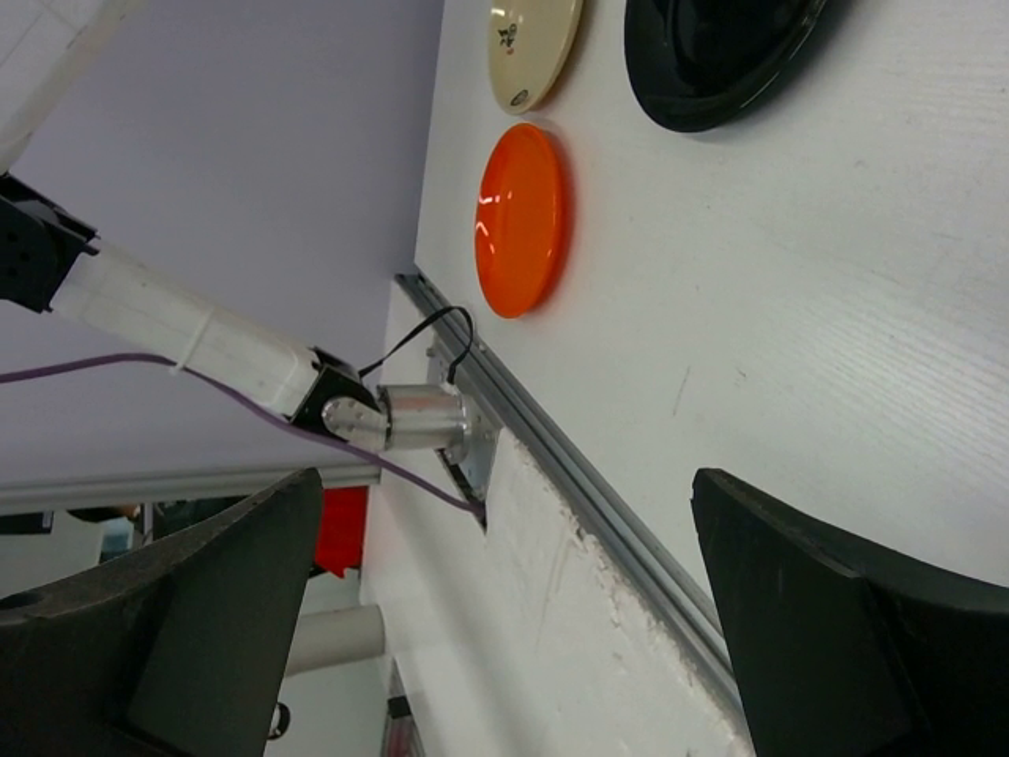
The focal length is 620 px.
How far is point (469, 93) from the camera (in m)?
0.614
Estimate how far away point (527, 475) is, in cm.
50.2
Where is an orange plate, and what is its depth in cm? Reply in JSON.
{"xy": [524, 197], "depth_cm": 49.5}
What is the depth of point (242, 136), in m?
0.703
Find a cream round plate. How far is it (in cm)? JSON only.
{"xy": [530, 35], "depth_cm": 48.1}
